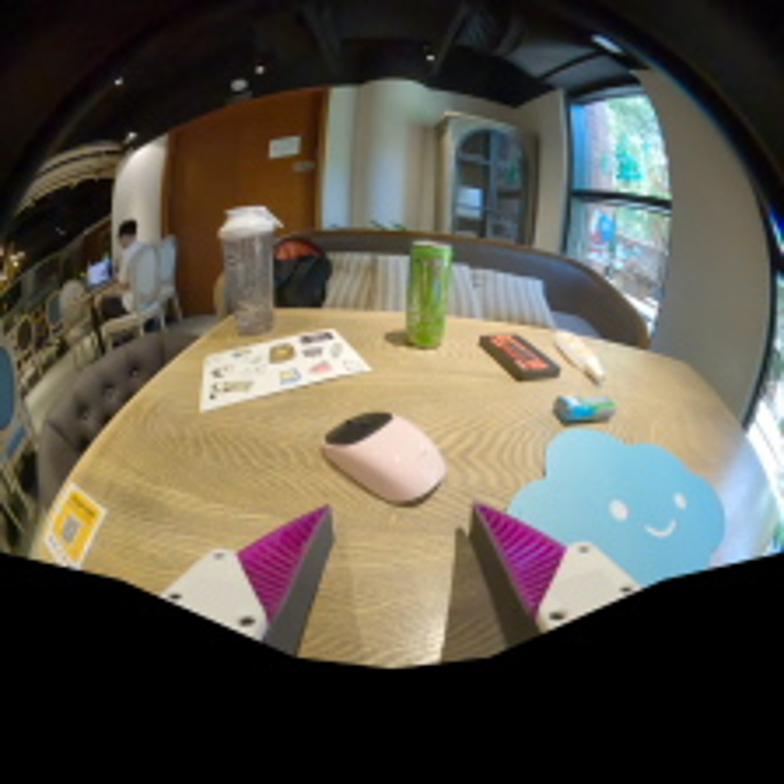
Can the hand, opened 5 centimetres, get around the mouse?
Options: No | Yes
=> No
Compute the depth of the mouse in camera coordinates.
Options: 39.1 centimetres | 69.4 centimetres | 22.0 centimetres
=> 22.0 centimetres
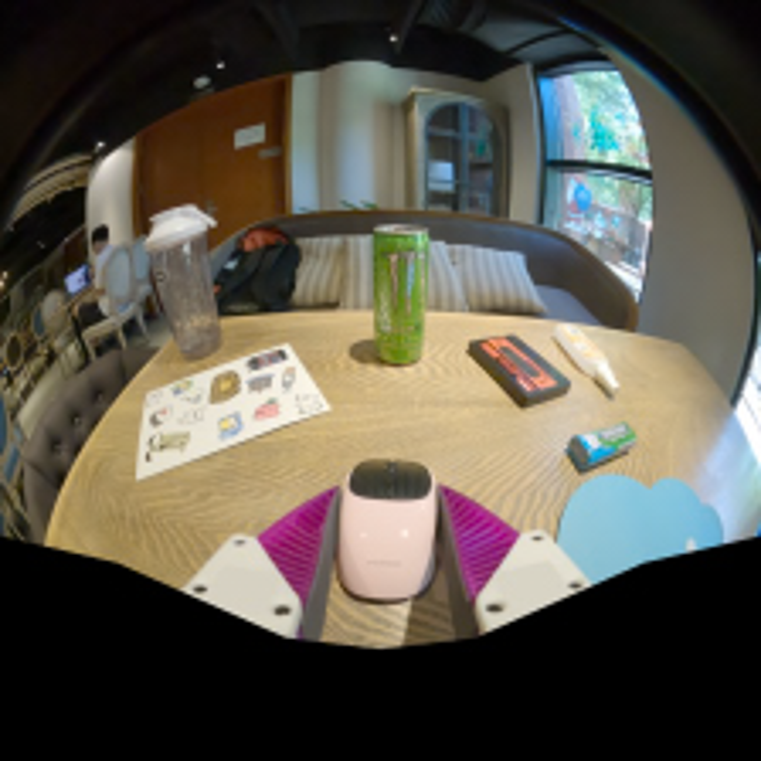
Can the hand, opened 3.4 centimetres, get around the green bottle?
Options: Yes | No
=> No
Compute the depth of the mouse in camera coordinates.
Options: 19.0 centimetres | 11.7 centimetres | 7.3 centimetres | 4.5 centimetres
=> 11.7 centimetres
